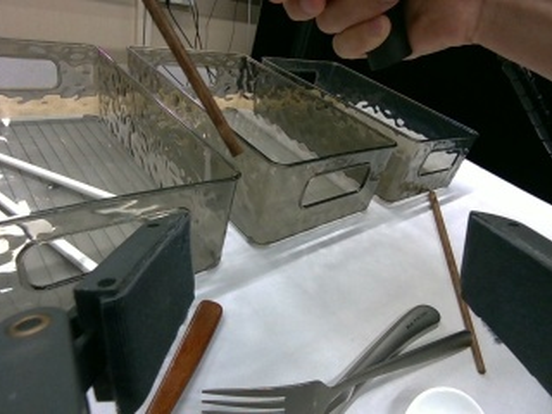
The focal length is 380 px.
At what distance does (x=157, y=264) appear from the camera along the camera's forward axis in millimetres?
72

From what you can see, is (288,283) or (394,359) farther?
(288,283)

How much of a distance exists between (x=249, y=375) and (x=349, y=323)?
0.266 feet

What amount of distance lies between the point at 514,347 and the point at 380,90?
514mm

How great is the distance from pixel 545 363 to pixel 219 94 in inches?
19.45

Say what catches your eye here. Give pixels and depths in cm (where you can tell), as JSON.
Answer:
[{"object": "fork", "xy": [313, 390], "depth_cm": 20.3}, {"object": "brown wooden handle", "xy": [185, 354], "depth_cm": 20.4}, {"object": "loose brown chopstick", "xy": [452, 275]}, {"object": "held stick", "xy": [194, 78]}]

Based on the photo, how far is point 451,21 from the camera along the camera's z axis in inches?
6.95

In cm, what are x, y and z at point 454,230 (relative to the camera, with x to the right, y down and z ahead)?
(19.4, 2.5, 39.4)

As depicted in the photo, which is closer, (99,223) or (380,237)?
(99,223)

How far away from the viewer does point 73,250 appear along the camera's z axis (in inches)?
9.50

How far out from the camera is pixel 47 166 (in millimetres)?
323

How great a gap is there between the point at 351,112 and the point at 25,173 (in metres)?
0.306

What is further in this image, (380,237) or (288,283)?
(380,237)

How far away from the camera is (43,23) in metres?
1.144

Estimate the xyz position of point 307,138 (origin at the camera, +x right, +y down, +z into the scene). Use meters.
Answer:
(0.039, -0.082, 0.448)

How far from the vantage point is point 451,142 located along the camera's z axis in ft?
1.324

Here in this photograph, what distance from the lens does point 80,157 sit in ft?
1.126

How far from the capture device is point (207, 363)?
0.209 m
